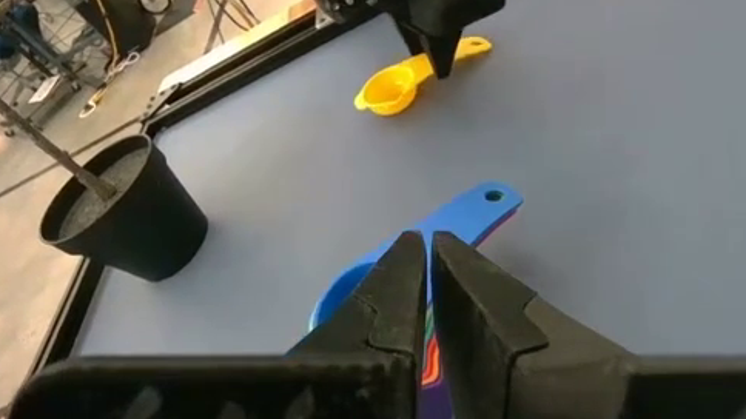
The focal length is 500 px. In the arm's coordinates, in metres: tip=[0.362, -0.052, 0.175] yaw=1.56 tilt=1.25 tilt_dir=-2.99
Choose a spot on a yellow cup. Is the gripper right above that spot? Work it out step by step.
Yellow cup: at (390, 90)
Where the gripper would land: below the picture
Gap right in the picture ≈ -0.075 m
Gap up in the picture ≈ 0.330 m
Picture right, in the arm's axes = (cos(yaw), sin(yaw)) = (cos(1.56), sin(1.56)) = (0.011, 1.000)
Picture up, in the arm's axes = (-sin(yaw), cos(yaw)) = (-1.000, 0.011)
Move = gap right × picture right + gap up × picture up = -0.075 × (0.011, 1.000) + 0.330 × (-1.000, 0.011) = (-0.331, -0.071) m
Goal = tip + move = (0.362, -0.052) + (-0.331, -0.071) = (0.031, -0.123) m
Distance to move = √((-0.331)² + (-0.071)²) = 0.339 m
Lined up (within 0.02 m)? 0.339 ≥ 0.02, so no
